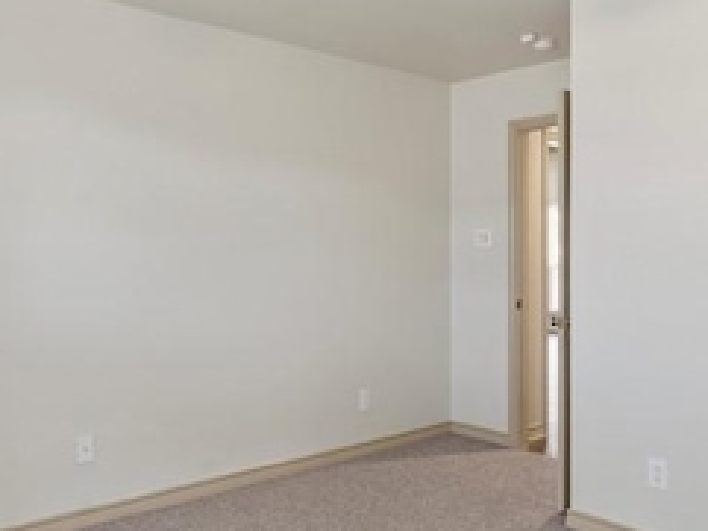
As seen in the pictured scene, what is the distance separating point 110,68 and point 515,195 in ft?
8.34

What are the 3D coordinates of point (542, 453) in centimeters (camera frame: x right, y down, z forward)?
(114, 115, 476)

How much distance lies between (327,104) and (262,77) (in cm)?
47

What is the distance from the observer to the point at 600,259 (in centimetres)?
339

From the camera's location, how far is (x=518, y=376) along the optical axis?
4.81m

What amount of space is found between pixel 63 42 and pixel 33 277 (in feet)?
3.41

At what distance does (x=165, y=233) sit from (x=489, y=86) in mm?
2380

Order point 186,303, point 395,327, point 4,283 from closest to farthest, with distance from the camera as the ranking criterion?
point 4,283, point 186,303, point 395,327

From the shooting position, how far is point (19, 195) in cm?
315

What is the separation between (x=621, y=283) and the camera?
3.32m

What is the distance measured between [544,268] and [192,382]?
2.52m

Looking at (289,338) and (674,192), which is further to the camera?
(289,338)

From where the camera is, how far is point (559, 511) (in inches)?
144

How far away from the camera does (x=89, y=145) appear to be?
3.37 meters

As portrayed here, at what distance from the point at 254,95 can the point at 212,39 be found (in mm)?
361

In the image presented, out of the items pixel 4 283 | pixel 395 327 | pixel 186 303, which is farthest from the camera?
pixel 395 327

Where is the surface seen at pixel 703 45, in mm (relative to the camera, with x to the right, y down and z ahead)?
(1370, -874, 3051)

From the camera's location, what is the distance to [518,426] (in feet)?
15.8

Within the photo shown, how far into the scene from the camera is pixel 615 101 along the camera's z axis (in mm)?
3317

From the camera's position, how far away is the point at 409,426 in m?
4.88

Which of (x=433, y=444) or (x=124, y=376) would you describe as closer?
(x=124, y=376)

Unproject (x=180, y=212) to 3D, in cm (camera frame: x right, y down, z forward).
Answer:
(-86, -26, 370)
